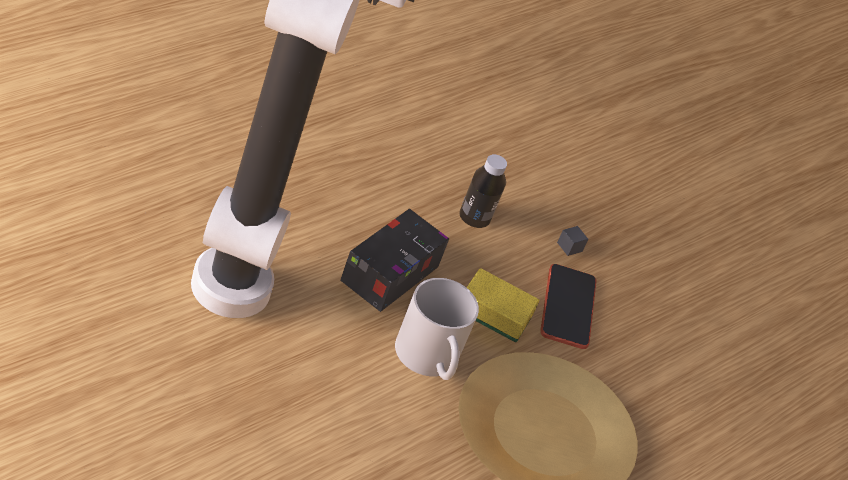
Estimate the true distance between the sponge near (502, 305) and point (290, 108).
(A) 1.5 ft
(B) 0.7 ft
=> A
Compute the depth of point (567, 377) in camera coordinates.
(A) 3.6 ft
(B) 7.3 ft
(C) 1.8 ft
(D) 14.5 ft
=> B
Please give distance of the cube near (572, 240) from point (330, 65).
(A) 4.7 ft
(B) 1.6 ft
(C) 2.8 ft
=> B
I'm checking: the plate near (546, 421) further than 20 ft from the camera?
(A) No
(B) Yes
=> A
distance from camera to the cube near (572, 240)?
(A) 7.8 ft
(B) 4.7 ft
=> A
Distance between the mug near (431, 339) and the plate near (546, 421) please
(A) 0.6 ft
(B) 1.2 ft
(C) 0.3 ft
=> A
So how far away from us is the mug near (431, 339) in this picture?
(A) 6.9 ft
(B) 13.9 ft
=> A
